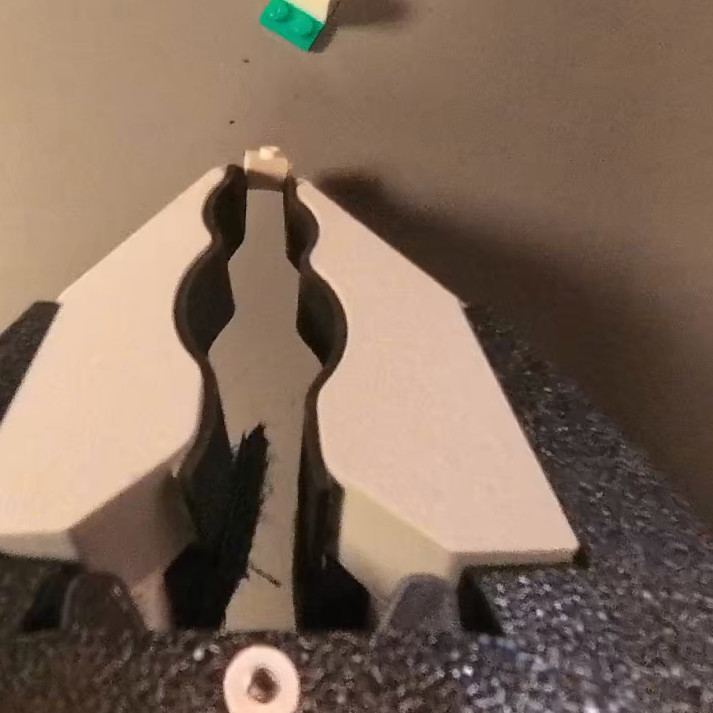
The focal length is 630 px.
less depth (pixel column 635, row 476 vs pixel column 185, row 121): Pixel column 635, row 476.
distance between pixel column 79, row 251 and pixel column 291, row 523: 0.091 m.
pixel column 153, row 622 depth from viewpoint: 0.164 m.
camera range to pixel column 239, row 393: 0.169 m.
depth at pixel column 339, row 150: 0.167 m.
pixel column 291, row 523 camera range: 0.174 m.
